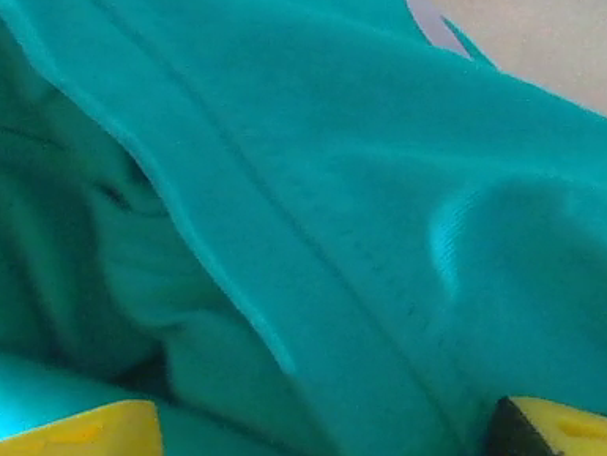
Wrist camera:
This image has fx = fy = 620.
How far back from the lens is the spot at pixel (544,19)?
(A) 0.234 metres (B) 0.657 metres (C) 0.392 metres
(A)
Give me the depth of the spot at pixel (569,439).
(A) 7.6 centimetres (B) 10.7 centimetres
(A)
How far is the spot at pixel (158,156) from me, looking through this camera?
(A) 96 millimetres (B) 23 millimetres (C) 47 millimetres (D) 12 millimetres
(A)
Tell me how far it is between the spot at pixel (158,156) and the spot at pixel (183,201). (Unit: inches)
0.3 inches
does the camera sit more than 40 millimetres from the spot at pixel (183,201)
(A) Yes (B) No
(A)
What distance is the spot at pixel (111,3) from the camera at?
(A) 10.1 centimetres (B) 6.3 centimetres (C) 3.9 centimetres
(A)
